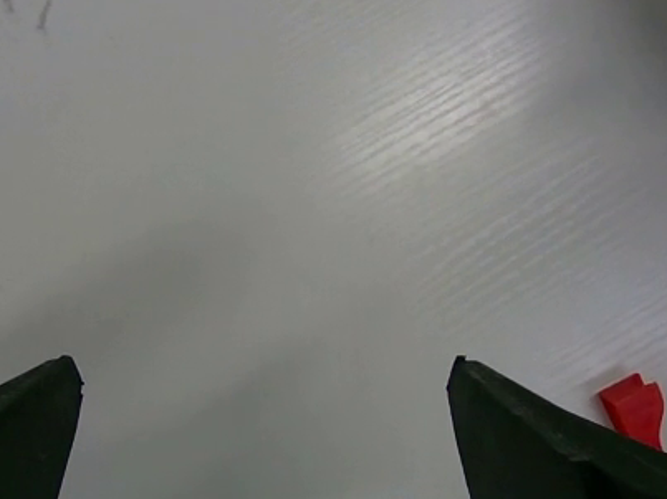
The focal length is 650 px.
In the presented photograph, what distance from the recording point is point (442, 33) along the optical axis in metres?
0.265

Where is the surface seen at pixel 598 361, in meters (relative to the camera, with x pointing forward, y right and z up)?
(0.278, 0.111, -0.047)

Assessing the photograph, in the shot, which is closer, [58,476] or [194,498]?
[58,476]

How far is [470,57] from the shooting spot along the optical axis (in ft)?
0.872

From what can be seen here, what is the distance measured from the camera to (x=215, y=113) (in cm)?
26.4

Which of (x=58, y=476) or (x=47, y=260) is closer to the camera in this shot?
(x=58, y=476)

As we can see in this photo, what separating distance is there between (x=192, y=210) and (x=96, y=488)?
0.130m

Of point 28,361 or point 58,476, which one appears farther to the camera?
point 28,361

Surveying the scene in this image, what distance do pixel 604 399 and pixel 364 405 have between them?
0.100m

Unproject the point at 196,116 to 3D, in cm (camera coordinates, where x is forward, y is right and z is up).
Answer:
(26.3, -5.6, 5.4)

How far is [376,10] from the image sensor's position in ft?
0.863

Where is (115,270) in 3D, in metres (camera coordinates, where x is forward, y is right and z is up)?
(0.267, -0.092, -0.009)

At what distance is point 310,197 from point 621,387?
152 mm

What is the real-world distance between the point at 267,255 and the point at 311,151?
46 millimetres

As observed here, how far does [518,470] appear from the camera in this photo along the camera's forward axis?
107mm

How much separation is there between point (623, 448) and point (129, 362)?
22.0 centimetres

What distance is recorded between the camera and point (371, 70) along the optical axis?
0.265 m

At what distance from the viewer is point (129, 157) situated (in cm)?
26.4

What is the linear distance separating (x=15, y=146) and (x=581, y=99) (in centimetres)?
23.0

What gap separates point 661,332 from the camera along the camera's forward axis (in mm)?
278

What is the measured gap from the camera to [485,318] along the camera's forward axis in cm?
27.4
